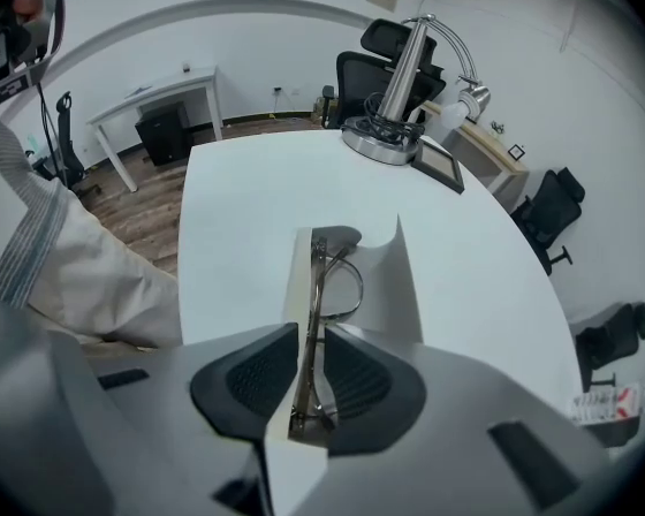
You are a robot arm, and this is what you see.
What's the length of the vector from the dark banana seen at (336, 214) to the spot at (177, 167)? not in frame
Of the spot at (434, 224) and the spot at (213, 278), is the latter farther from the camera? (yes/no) no
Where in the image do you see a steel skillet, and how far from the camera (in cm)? no steel skillet in view
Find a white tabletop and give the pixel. (237, 199)
